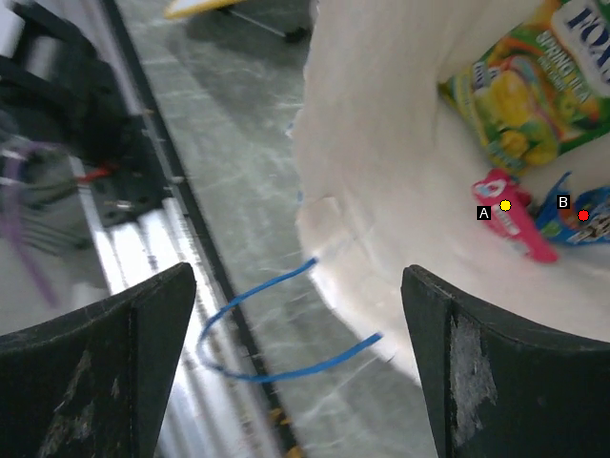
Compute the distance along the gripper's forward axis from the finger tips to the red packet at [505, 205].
0.140 m
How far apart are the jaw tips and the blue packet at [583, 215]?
0.299 m
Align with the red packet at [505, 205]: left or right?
right
